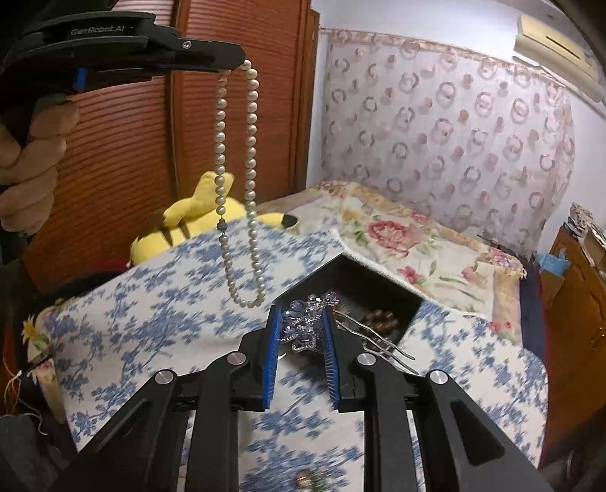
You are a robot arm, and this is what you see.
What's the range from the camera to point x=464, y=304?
70.1 centimetres

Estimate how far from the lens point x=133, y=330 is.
24.4 centimetres

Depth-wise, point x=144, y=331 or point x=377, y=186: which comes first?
point x=144, y=331

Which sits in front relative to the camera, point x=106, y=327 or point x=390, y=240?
point x=106, y=327

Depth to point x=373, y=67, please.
157.0 centimetres

